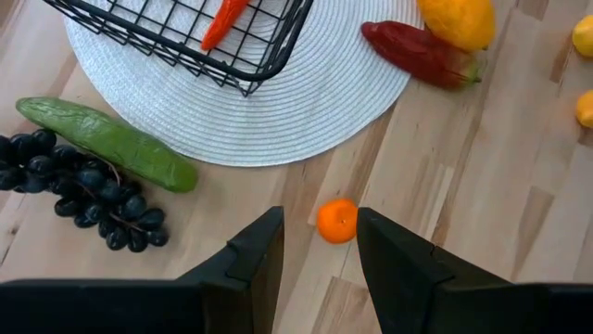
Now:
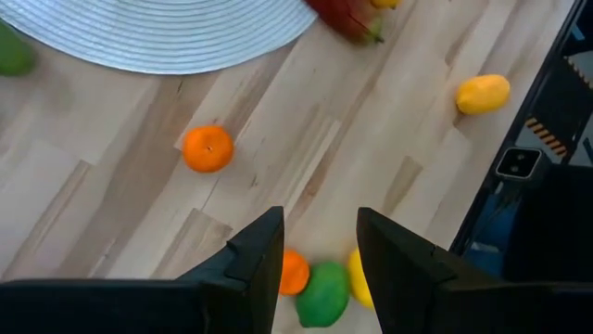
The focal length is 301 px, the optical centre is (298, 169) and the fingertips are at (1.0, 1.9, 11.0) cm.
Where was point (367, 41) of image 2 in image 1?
[464, 85]
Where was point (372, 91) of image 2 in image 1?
[478, 131]
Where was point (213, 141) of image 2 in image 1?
[345, 214]
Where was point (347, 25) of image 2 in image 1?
[443, 78]
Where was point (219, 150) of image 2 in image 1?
[351, 222]
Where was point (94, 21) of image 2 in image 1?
[232, 133]
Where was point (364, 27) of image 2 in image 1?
[460, 75]
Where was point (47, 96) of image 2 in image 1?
[208, 200]
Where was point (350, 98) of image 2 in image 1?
[458, 143]
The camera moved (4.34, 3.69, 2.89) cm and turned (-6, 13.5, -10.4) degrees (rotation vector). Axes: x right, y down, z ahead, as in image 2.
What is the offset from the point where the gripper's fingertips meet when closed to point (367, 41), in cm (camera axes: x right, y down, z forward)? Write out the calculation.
Same point in image 1: (464, 85)
Lens distortion: small
With the camera's turn undone = (464, 85) rotated by (6, -13.5, 10.4) degrees = (398, 84)
Shift in y = 84 − 41 = 43 px
Pixels from centre = 84 − 169 = -85 px
Depth = (focal length × move down − pixels from centre × move ahead) / shift = (301 × 3.69 − (-85) × 2.89) / 43 = (1110.69 − (-245.65)) / 43 = 1356.34 / 43 = 31.5 cm
Right of the camera = (x − centre x) × depth / focal length = (367 − 298) × 31.5 / 301 = 7.2 cm
Down from the camera = (y − centre y) × depth / focal length = (41 − 169) × 31.5 / 301 = -13.4 cm
From the fingertips = (right, down, depth) − fingertips = (7.2, -13.4, 31.5) − (1.0, 1.9, 11.0) = (6.2, -15.3, 20.5) cm
Would the fingertips close on that exact spot? no
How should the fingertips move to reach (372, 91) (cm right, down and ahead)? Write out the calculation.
Same point in image 1: (478, 131)
Lens distortion: small
With the camera's turn undone = (478, 131) rotated by (6, -13.5, 10.4) degrees = (400, 128)
Shift in y = 128 − 91 = 37 px
Pixels from centre = 128 − 169 = -41 px
Depth = (focal length × move down − pixels from centre × move ahead) / shift = (301 × 3.69 − (-41) × 2.89) / 37 = (1110.69 − (-118.49)) / 37 = 1229.18 / 37 = 33.2 cm
Right of the camera = (x − centre x) × depth / focal length = (372 − 298) × 33.2 / 301 = 8.2 cm
Down from the camera = (y − centre y) × depth / focal length = (91 − 169) × 33.2 / 301 = -8.6 cm
From the fingertips = (right, down, depth) − fingertips = (8.2, -8.6, 33.2) − (1.0, 1.9, 11.0) = (7.2, -10.5, 22.2) cm
Would the fingertips close on that exact spot? no
